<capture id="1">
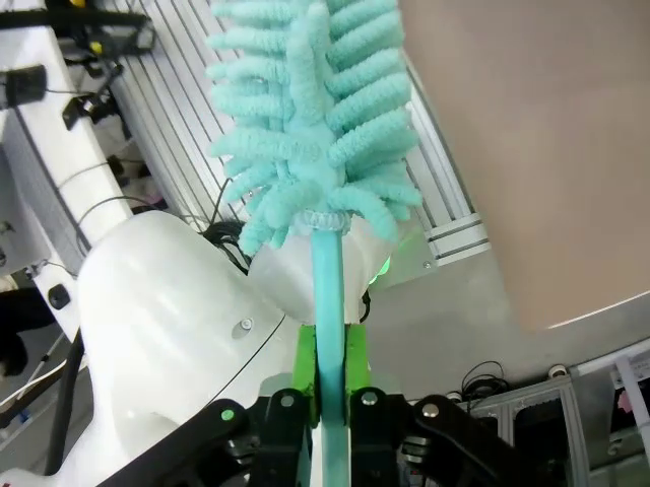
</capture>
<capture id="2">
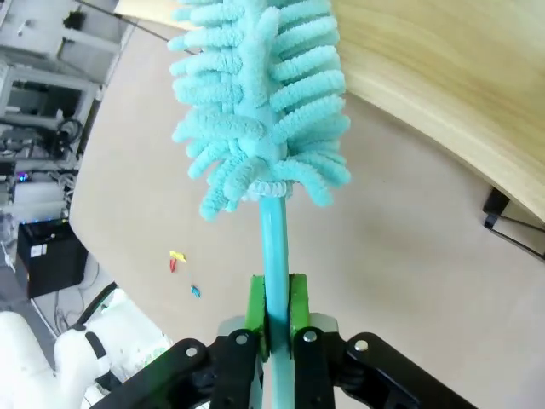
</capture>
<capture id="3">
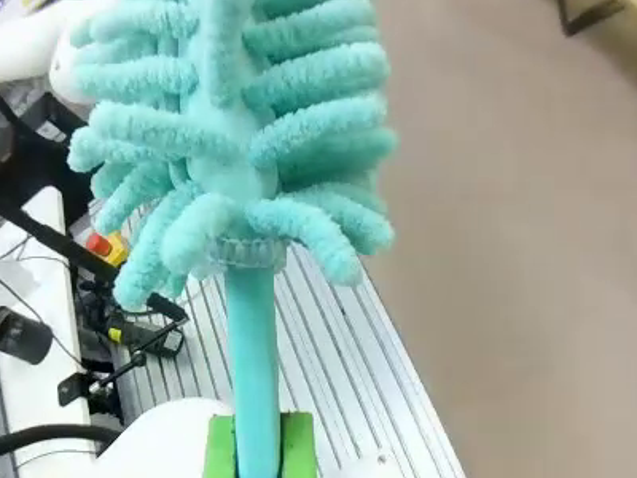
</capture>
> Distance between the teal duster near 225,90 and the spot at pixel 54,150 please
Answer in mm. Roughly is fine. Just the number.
2381
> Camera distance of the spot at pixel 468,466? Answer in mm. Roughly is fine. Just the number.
528
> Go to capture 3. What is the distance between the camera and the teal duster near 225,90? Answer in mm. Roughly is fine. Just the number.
99
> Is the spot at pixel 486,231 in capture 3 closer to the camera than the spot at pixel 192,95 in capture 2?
No
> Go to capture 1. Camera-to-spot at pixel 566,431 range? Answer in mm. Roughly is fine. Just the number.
1055
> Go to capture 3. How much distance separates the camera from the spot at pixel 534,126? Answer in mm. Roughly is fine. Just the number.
674
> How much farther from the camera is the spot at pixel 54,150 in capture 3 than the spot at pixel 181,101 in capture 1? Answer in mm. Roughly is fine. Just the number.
1639
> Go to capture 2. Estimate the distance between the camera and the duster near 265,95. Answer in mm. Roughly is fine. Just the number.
96
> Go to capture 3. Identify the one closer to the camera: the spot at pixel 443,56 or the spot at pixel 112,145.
spot at pixel 112,145
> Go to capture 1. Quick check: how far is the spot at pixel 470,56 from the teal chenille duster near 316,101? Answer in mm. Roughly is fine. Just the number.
267
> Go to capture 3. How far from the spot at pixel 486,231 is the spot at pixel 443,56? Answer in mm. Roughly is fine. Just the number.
294
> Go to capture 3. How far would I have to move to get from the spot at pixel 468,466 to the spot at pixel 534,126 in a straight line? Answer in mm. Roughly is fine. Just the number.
406
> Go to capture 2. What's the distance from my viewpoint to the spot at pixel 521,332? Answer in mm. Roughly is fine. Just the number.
253
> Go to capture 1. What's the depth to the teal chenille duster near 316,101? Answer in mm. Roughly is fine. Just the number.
99
